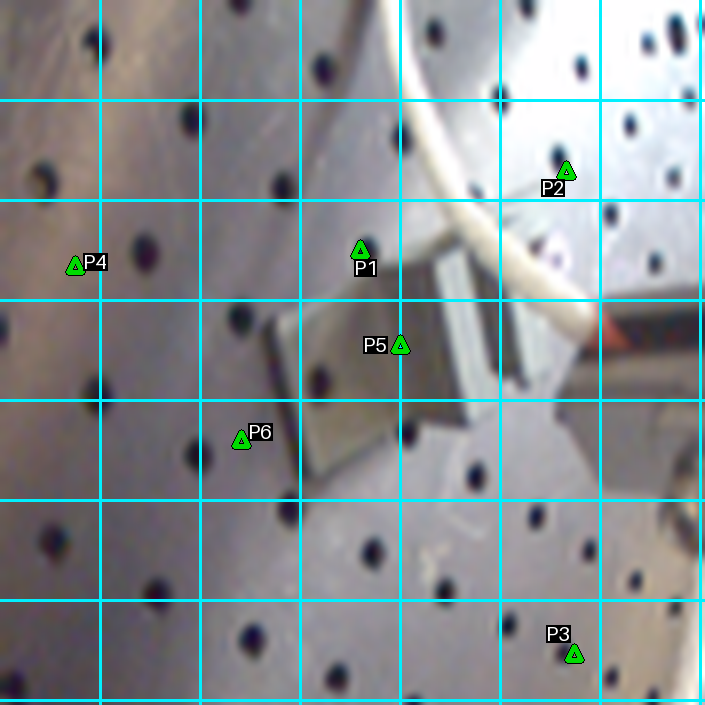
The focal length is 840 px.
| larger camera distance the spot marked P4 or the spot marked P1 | the spot marked P1 |
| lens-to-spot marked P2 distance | 9.5 inches |
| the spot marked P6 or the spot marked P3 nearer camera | the spot marked P6 |
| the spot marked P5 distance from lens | 8.0 inches |
